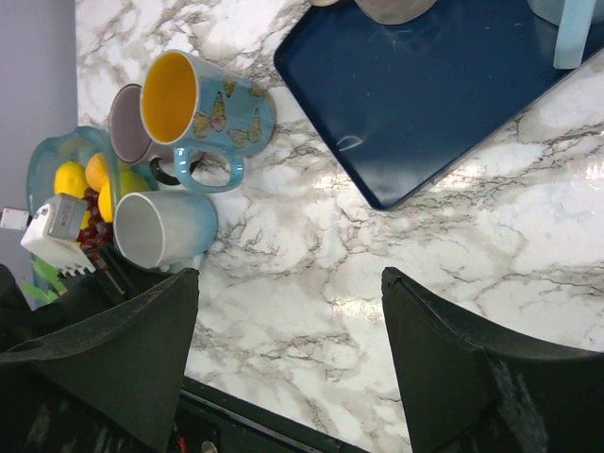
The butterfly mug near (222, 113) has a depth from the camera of 34.4 cm.
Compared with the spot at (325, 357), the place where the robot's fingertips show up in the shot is higher.
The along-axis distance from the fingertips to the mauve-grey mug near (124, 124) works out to 30.6 cm.
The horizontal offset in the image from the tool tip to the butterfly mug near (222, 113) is 6.9 cm to the left.
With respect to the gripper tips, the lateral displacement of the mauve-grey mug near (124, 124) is 21.1 cm to the left.
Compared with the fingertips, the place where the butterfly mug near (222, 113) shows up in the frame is higher.
